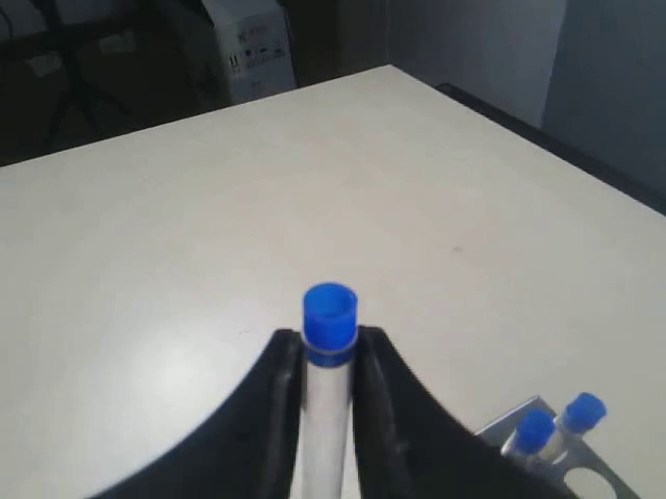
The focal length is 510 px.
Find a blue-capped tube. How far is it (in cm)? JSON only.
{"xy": [329, 301], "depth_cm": 10.5}
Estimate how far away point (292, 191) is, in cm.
56.1
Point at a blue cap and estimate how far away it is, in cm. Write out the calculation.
Location: (586, 411)
Opposite edges: (568, 428), (598, 399)
Apparent size = sqrt((598 - 568)**2 + (428 - 399)**2) = 42 px
Real size ~ 1.8 cm
Distance from the camera = focal length * real size / apparent size = 510 * 1.8 / 42 = 21.9 cm
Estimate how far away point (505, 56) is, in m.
1.06
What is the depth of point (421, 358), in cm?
38.0
